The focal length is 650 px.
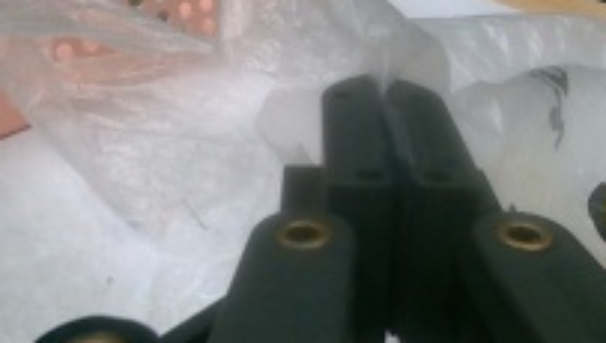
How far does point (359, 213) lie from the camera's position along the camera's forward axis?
82 mm

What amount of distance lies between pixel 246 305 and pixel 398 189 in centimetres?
2.8

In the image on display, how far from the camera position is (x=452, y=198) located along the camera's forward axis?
7.9 cm

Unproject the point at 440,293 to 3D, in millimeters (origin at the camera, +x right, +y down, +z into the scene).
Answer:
(17, 15, 82)

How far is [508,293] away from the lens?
64mm

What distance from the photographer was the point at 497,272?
0.067 meters

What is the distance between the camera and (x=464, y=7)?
45.4cm

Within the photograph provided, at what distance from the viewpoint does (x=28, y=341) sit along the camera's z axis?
24.8cm

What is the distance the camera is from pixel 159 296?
261 millimetres

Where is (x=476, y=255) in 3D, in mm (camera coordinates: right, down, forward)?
(19, 9, 71)

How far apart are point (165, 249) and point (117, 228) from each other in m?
0.027

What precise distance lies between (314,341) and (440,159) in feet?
0.117

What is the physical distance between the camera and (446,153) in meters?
0.087

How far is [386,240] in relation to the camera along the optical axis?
8.3cm

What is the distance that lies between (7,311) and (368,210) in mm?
220

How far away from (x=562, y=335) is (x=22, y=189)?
30.0cm

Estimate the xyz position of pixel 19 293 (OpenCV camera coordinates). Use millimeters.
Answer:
(-112, 48, 265)
